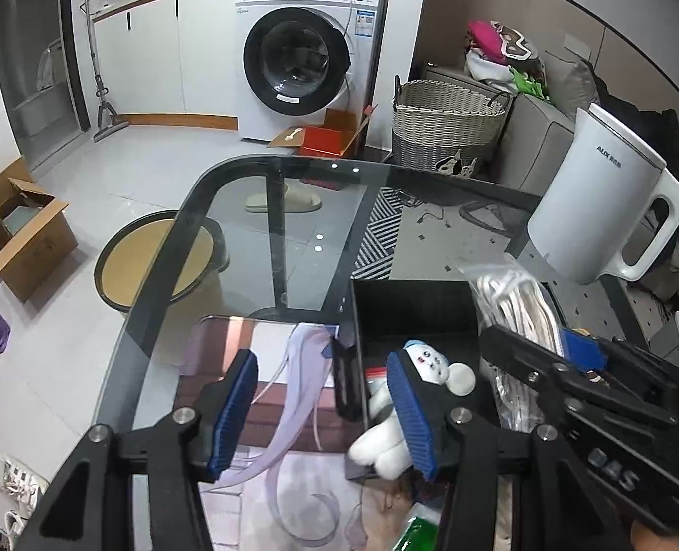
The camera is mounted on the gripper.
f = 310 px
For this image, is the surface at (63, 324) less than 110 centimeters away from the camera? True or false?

true

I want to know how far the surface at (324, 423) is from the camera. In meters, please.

around 0.203 meters

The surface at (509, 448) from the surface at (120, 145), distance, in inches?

around 79.8 inches

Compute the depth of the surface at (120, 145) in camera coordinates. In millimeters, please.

around 1346 millimeters

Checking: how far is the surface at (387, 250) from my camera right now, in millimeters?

around 360 millimeters

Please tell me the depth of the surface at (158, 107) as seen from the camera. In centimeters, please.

around 140.6 centimeters

